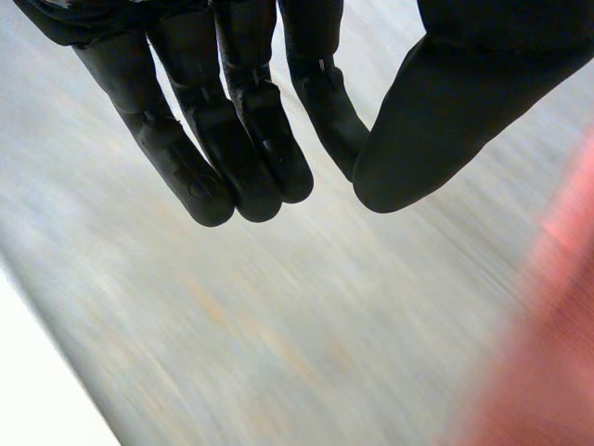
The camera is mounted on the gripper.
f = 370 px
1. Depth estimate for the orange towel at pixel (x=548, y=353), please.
0.497 meters
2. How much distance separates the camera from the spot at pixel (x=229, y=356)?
0.520 meters
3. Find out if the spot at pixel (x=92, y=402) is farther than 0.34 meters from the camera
yes
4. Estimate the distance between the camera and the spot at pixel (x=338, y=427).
0.492 meters
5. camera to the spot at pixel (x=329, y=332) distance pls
0.515 meters
